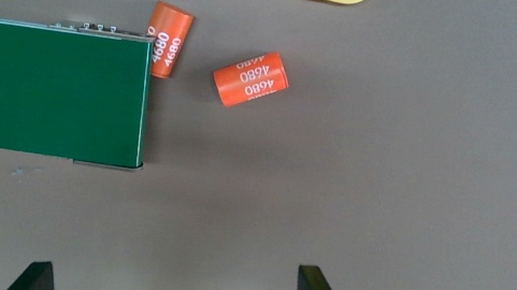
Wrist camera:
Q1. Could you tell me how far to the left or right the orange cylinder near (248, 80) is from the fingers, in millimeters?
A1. Maybe 63 mm to the right.

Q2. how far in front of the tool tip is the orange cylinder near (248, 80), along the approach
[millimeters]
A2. 334 mm along the approach axis.

